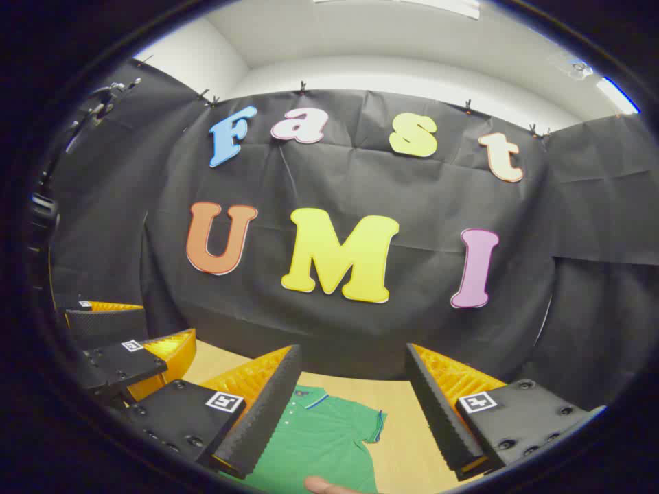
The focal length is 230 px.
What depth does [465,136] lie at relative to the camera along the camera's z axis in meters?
0.733

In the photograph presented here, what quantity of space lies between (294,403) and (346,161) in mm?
943

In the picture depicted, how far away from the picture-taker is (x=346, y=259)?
721 mm

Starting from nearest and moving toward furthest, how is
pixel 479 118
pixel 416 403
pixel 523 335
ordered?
pixel 416 403, pixel 523 335, pixel 479 118

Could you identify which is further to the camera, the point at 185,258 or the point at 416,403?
the point at 185,258

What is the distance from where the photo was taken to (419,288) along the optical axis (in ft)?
2.206

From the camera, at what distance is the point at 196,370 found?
52.8 cm

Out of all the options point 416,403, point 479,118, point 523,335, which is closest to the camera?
point 416,403

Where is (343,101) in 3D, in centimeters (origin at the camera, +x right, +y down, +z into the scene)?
(4.3, -77.4, 82.0)

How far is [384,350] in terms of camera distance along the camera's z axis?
67.4 centimetres

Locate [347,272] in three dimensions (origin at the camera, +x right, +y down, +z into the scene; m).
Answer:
(0.059, 0.096, 0.721)

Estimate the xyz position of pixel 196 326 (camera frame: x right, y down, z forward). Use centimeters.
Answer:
(-57.0, 37.0, 75.2)

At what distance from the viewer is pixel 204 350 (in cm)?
67.5

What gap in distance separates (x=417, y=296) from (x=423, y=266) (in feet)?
0.374

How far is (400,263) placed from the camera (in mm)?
694

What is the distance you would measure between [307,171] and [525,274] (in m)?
0.970

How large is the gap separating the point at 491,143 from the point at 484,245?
58.3cm

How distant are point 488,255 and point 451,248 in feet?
0.508

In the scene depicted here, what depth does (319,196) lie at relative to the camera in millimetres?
772

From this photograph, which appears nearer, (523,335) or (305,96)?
(523,335)

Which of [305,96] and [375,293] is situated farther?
[305,96]

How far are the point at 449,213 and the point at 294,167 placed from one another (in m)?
0.606

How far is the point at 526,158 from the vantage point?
65.9cm
